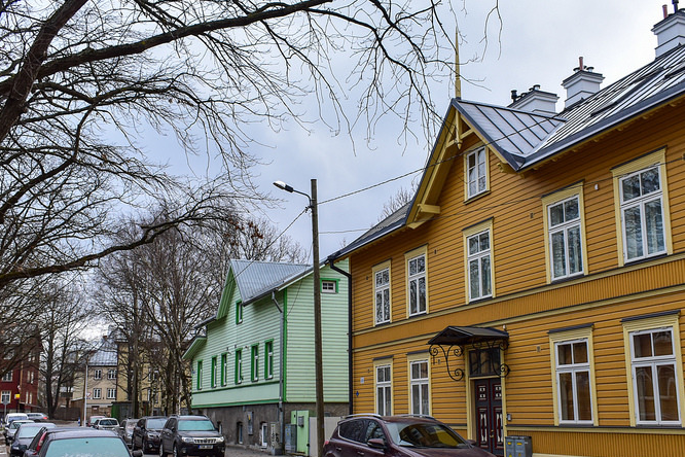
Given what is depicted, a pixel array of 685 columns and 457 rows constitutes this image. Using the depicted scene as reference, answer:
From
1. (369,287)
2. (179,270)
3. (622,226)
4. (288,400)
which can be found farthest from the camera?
(179,270)

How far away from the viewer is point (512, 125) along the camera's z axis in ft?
61.3

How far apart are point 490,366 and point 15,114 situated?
13.1 meters

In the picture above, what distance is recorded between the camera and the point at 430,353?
64.8 feet

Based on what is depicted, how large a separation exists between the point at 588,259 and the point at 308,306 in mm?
18569

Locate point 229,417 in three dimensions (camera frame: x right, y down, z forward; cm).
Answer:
(-588, 985, 3748)

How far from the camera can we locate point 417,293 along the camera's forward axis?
21.1 metres

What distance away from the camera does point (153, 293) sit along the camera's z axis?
4442 centimetres

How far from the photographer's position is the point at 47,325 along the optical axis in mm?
36552

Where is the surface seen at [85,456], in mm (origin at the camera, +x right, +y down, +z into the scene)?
(-4610, 4093, 12867)

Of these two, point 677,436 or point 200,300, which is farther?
point 200,300

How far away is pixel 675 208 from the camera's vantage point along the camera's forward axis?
1291 centimetres

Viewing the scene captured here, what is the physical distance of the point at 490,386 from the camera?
1762 cm

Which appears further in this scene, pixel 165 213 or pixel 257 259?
pixel 257 259

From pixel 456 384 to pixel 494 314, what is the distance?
8.10 ft

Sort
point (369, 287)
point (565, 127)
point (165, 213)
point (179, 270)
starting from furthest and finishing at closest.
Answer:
point (179, 270) → point (369, 287) → point (565, 127) → point (165, 213)

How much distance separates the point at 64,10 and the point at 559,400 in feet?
40.0

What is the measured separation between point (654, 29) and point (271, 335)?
802 inches

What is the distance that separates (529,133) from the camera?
18.2 m

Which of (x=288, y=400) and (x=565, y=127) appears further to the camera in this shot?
(x=288, y=400)

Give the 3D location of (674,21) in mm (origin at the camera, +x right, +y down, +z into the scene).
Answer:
(8492, -5288, 18941)

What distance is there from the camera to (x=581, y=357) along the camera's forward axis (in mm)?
14681

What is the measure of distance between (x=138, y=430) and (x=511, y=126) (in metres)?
23.3
